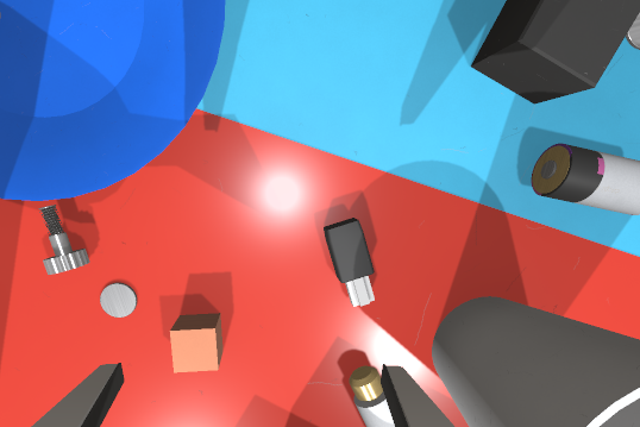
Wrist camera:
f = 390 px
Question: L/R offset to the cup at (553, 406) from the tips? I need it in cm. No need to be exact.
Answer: right: 9 cm

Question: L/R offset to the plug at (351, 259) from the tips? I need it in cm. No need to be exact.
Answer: right: 4 cm

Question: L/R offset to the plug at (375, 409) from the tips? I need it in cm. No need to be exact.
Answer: right: 6 cm

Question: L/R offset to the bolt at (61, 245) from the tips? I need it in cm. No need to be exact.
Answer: left: 10 cm

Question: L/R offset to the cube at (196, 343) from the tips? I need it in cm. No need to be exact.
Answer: left: 3 cm

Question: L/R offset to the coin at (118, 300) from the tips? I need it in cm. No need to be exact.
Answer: left: 8 cm

